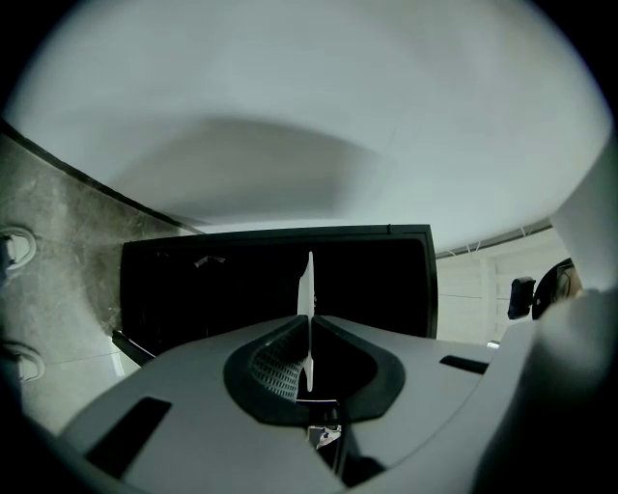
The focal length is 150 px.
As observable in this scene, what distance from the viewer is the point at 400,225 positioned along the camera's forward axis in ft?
1.01

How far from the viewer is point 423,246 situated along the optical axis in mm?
301

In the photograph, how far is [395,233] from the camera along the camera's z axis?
312mm

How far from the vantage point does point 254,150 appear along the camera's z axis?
0.28 metres

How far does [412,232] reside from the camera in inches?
12.17

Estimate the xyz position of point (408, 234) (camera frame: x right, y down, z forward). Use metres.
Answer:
(0.241, -0.025, 0.309)

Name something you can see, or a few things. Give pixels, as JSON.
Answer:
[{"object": "plate", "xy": [307, 280]}]

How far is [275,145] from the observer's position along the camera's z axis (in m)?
0.28

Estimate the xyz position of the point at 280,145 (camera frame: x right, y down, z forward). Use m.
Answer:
(-0.061, -0.220, 0.281)

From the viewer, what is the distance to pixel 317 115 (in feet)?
0.73

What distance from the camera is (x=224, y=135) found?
0.776 ft

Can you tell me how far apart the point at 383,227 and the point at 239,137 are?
0.38 meters
